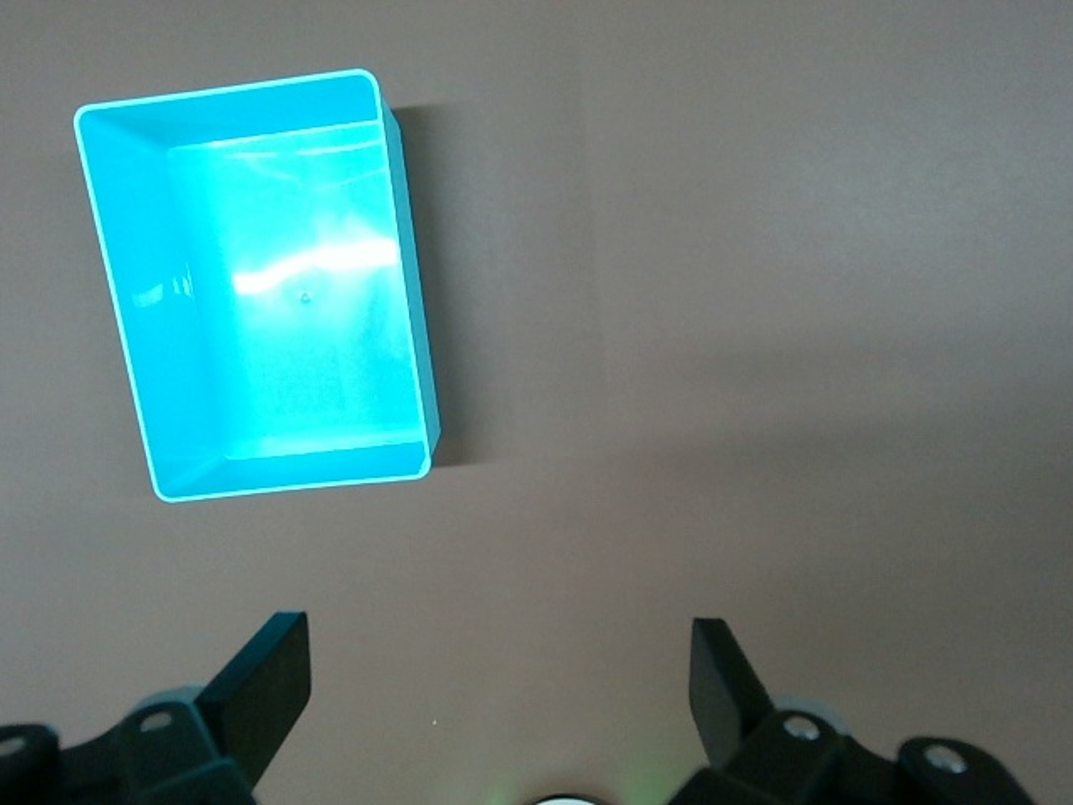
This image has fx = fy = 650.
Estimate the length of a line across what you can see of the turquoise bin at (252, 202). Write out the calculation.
Actual span ≈ 32.6 cm
Opposite edges: (232, 87), (285, 489)
Span in the image = sqrt((285 - 232)^2 + (489 - 87)^2) = 405 px
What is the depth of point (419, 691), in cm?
68.6
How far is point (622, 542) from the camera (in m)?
0.650
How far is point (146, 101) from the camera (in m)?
0.499
